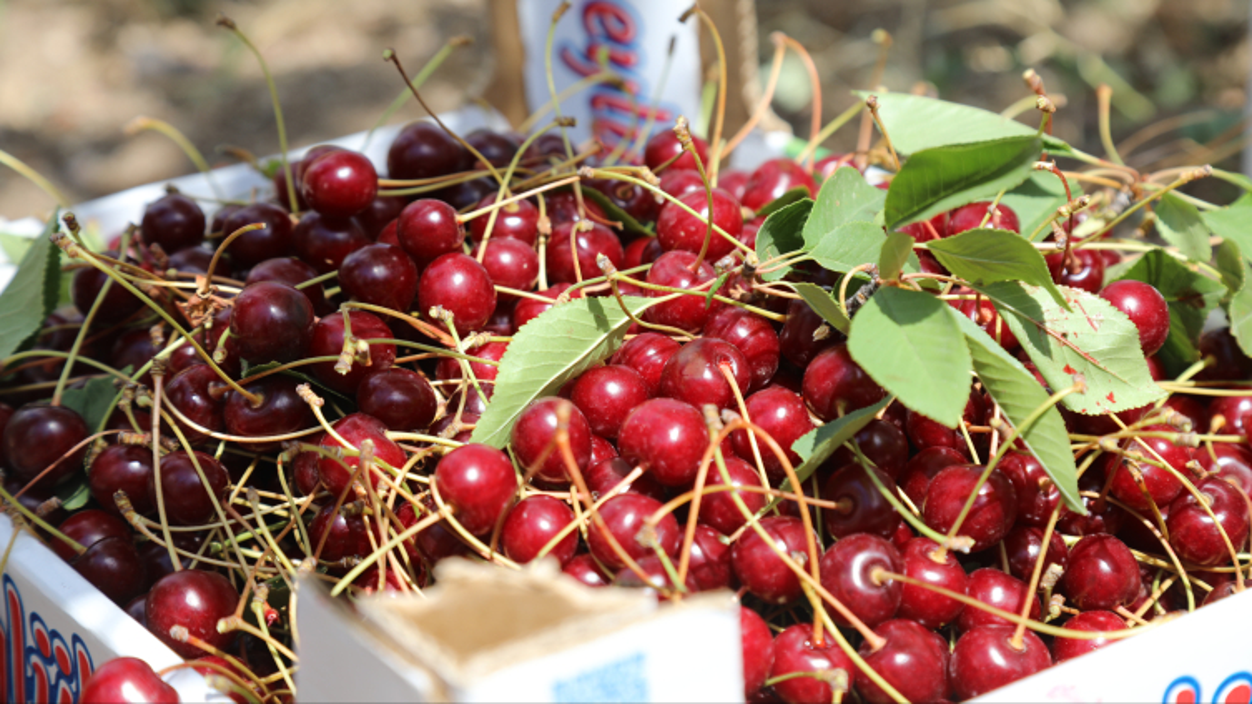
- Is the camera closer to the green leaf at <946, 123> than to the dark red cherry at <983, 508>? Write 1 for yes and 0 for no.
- 0
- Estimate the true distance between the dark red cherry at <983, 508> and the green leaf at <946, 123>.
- 14.7 centimeters
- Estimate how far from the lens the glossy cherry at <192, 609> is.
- 34.1 centimeters
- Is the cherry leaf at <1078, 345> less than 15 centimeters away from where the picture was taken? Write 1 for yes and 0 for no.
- 0
